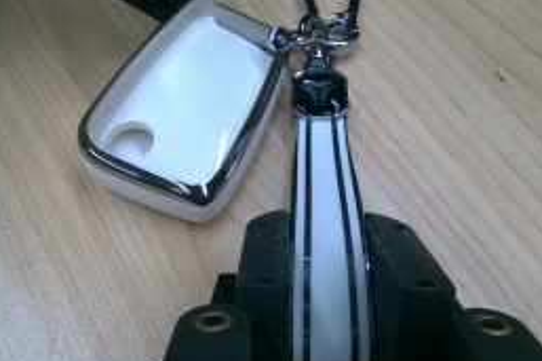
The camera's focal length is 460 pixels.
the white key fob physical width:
4.0 centimeters
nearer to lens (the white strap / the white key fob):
the white strap
